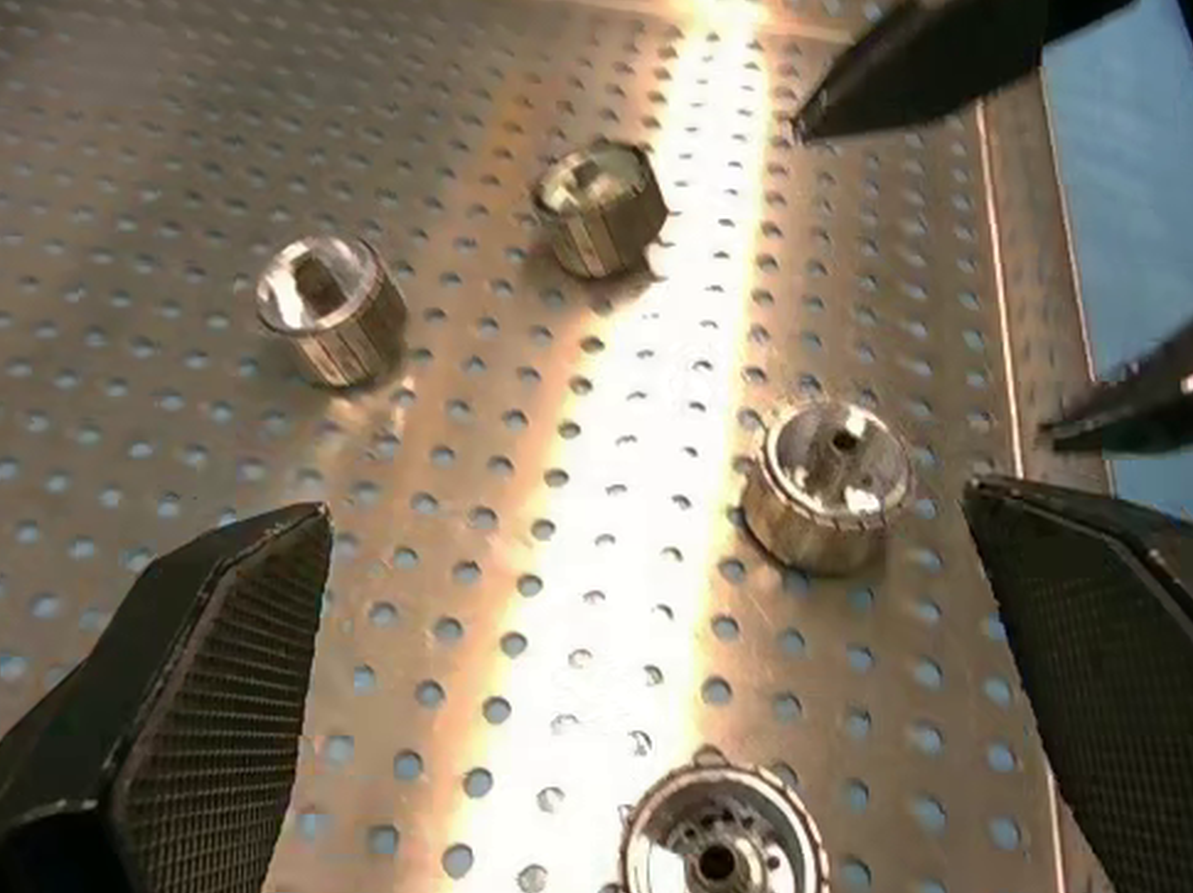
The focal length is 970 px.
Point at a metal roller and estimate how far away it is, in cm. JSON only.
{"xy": [330, 301], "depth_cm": 26.7}
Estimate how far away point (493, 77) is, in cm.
33.0
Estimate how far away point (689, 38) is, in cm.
34.4
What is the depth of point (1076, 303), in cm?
24.6
